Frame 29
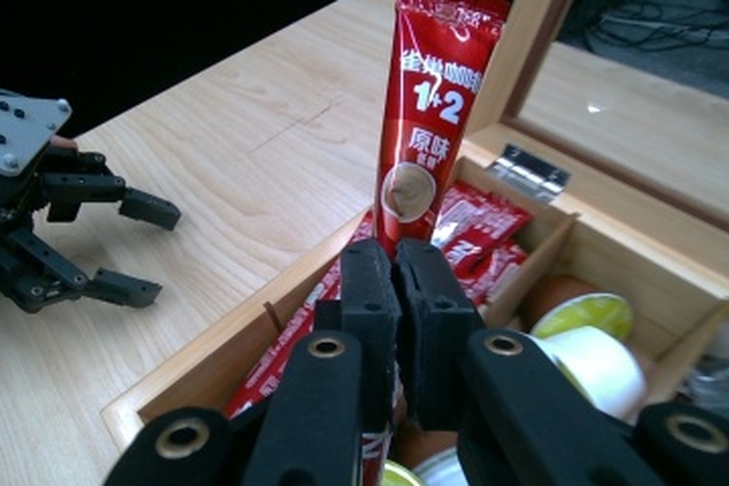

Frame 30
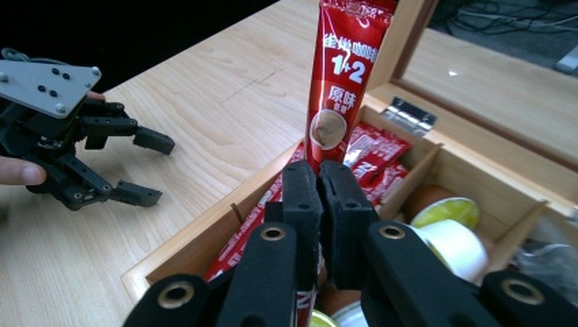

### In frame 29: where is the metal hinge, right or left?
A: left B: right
B

